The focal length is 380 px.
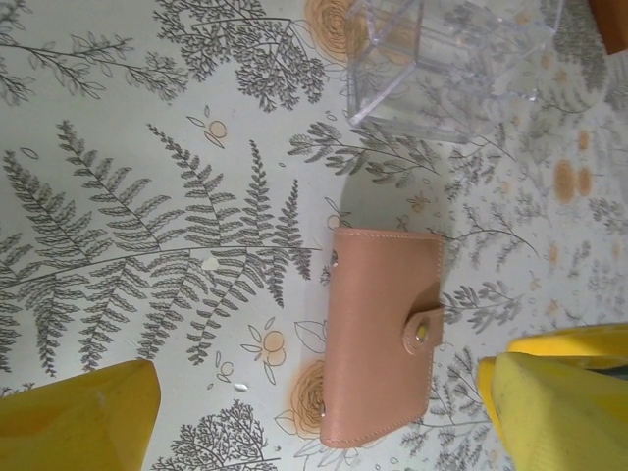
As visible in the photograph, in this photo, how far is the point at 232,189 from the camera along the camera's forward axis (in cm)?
16.9

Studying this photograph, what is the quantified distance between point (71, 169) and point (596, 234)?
443 millimetres

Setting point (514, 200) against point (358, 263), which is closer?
point (358, 263)

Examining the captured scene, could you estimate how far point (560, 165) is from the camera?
33.6 cm

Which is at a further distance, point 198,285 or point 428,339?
point 428,339

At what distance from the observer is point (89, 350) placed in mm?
140

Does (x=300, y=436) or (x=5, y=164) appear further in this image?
(x=300, y=436)

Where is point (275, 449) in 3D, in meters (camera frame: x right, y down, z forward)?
(-0.020, 0.103, 0.183)

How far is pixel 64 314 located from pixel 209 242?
58 millimetres

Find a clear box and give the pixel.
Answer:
(443, 59)

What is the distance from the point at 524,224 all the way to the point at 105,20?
0.994 feet

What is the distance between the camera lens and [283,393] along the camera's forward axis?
0.607ft

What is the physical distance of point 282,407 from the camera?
0.185 metres

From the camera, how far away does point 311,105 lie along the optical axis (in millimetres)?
191

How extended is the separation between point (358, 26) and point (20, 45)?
6.07 inches

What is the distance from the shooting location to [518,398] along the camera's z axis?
80 mm

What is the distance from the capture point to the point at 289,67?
184 millimetres

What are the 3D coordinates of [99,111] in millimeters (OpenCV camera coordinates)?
(-81, -46, 140)
